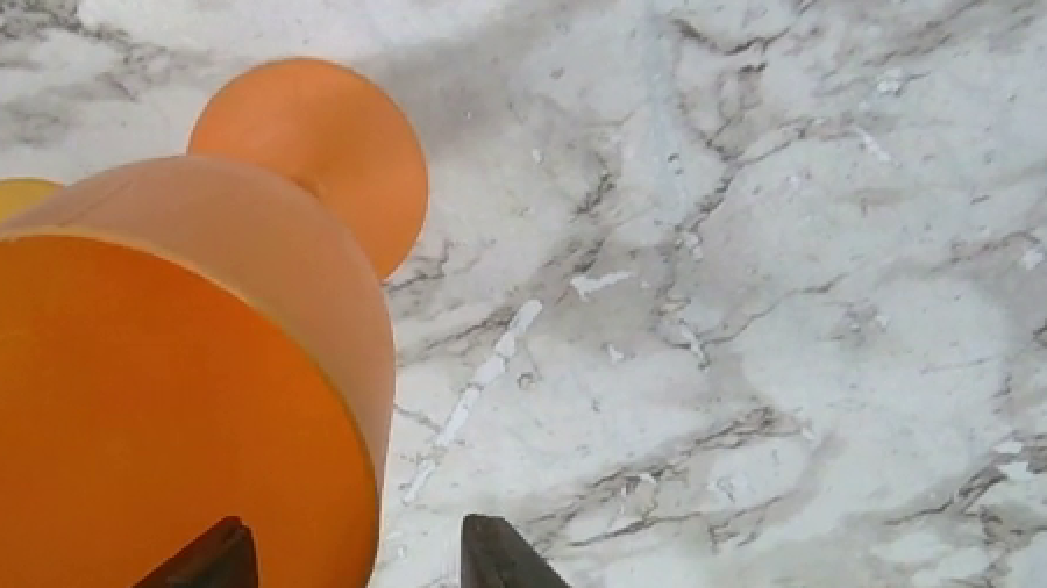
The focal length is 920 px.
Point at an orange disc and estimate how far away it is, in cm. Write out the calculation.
Position in the image: (303, 119)
Opposite edges: (229, 83), (425, 212)
Size in the image = sqrt((425 - 229)**2 + (212 - 83)**2) = 235 px
True size ~ 6.8 cm
Depth = focal length * true size / size in the image = 920 * 6.8 / 235 = 26.6 cm
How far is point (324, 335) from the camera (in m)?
0.13
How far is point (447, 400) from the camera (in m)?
0.31
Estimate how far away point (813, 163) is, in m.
0.26
